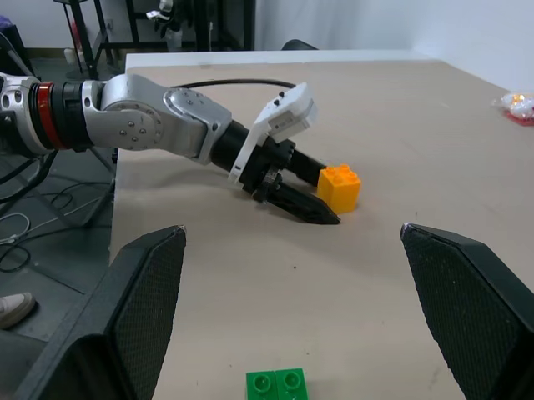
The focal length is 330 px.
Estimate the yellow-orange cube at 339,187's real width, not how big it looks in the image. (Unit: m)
0.042m.

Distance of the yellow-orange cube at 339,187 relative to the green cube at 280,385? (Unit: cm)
19.3cm.

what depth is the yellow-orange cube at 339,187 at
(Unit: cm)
31.8cm.

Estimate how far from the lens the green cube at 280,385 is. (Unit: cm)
17.3cm.

